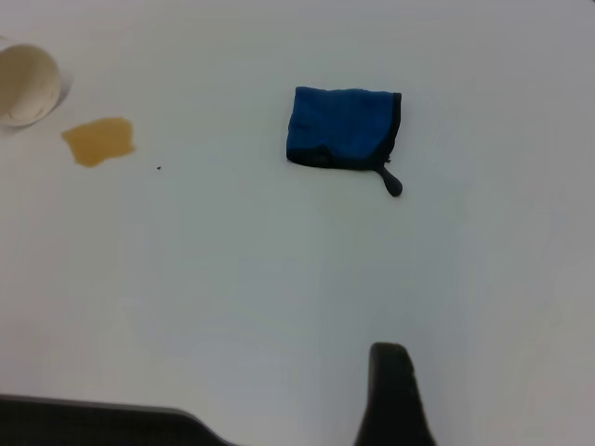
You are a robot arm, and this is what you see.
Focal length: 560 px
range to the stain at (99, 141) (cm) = 61.4
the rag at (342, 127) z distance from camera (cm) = 60.9
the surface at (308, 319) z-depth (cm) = 50.4
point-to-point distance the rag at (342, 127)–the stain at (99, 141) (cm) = 26.3
